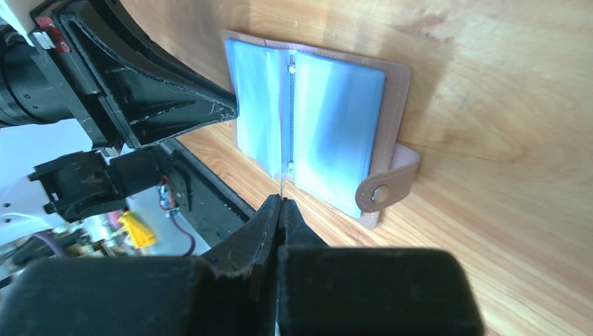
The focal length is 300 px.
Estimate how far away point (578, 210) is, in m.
0.12
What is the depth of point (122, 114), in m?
0.21
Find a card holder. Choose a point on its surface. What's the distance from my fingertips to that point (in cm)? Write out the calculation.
Where the fingertips would meet: pixel (281, 202), depth ≈ 14.9 cm
Card holder: pixel (315, 122), depth ≈ 19.4 cm
Forward = object depth - fingertip depth = 19.4 - 14.9 = 4.5 cm
Right of the fingertips ≈ 2.0 cm
Down from the fingertips ≈ -4.6 cm
Distance = sqrt(forward^2 + right^2 + down^2) = sqrt(4.5^2 + 2.0^2 + (-4.6)^2) = 6.7 cm
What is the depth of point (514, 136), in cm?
12.3
